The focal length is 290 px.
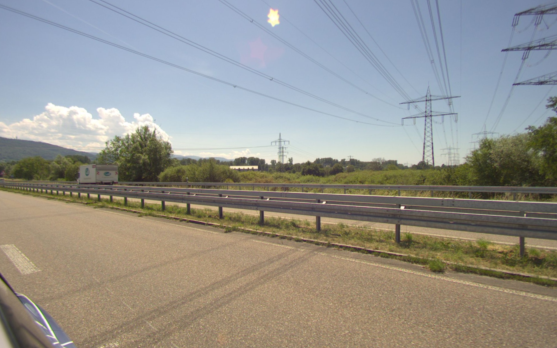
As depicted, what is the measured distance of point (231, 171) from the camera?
5554 cm

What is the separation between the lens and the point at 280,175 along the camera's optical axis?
205 ft

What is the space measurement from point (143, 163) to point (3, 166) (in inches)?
854

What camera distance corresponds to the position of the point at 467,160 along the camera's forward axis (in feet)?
104

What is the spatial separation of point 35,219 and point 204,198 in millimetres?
6421

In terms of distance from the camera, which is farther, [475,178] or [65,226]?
[475,178]

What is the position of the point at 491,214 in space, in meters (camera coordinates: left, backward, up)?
(-3.85, -5.32, -0.71)

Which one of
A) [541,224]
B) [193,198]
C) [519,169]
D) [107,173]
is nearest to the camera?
[541,224]

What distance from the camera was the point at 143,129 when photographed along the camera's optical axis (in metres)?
65.6

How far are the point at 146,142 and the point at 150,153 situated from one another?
19.1 feet

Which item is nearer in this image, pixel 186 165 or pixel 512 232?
pixel 512 232

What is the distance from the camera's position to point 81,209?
13.7m

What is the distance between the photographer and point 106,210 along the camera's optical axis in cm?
1335

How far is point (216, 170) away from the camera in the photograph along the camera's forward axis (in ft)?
163

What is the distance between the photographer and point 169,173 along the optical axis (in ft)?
182

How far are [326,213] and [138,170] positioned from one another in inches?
2409

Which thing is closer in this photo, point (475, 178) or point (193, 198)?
point (193, 198)

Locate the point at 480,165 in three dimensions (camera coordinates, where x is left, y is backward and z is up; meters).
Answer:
(-20.99, -30.65, 0.92)

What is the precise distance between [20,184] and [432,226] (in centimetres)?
4629

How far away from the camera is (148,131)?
65321 millimetres

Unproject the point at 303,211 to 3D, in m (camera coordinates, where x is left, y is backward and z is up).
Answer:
(-0.61, -7.27, -0.91)

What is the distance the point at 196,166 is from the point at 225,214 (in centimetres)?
4266

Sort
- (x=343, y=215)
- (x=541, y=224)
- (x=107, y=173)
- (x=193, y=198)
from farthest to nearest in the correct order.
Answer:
(x=107, y=173) → (x=193, y=198) → (x=343, y=215) → (x=541, y=224)
